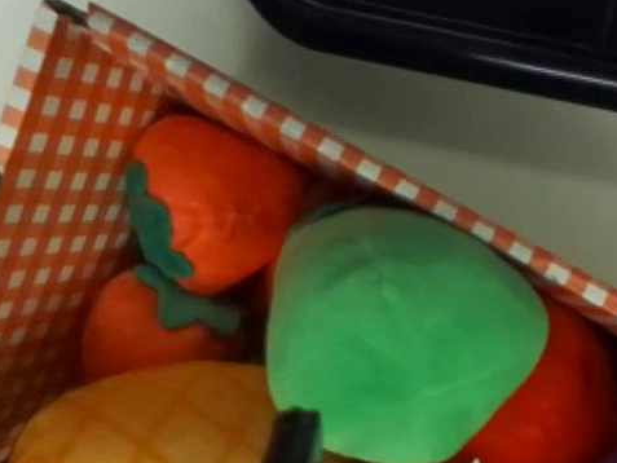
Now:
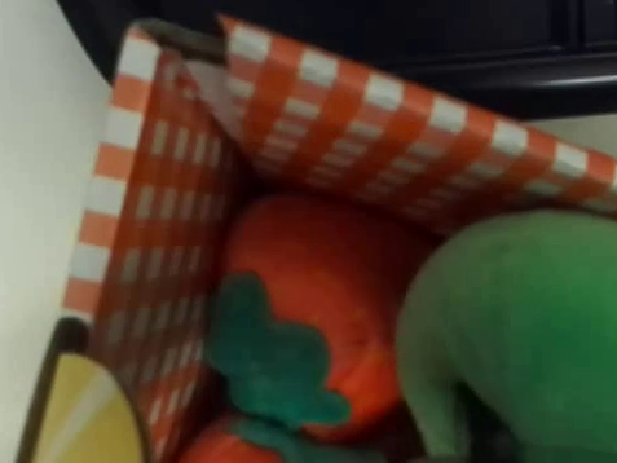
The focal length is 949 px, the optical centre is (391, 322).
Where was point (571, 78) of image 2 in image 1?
[566, 71]
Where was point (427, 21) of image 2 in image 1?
out of view
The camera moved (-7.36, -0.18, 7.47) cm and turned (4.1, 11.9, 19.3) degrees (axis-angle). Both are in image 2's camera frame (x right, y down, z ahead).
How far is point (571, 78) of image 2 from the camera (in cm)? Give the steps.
Match in image 1: (566, 71)
Lens distortion: small
Without the rotation = (566, 71) rotated by (-4.1, -11.9, -19.3) degrees = (290, 133)
Shift in x = 290 - 571 = -281 px
Pixels from centre = 290 - 391 = -101 px
Depth = (focal length * move right - pixels from centre * move ahead) / shift = (949 * (-7.36) - (-101) * 7.47) / (-281) = (-6984.64 - (-754.47)) / (-281) = -6230.17 / (-281) = 22.2 cm
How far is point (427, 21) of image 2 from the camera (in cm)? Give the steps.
Match in image 1: out of view, so can't triangulate
Depth by eye ~ 23.8 cm
